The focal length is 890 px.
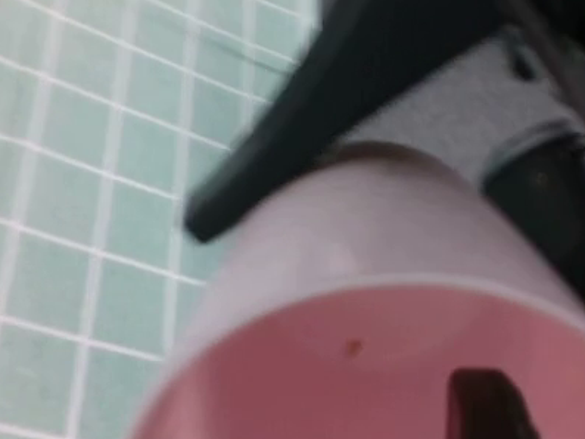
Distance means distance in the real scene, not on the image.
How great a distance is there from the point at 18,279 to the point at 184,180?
0.094m

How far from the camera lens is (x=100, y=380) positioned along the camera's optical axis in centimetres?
32.7

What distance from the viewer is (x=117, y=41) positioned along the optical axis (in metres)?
0.417

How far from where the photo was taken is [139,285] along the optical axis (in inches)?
14.03

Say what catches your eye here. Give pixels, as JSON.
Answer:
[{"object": "cup", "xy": [404, 327]}]

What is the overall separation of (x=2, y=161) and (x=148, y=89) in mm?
87

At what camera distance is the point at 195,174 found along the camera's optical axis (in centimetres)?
40.1

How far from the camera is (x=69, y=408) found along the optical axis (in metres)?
0.315

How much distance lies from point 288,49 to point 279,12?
2.6 centimetres

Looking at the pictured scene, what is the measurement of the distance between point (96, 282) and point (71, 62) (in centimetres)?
10.7

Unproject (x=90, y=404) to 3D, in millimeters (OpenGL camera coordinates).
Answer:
(-71, -65, -320)

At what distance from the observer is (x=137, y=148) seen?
391mm

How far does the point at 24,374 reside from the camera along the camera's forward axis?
0.312m

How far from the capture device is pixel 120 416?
32.4 cm

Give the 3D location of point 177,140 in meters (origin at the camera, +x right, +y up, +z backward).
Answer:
(-0.052, 0.036, -0.406)
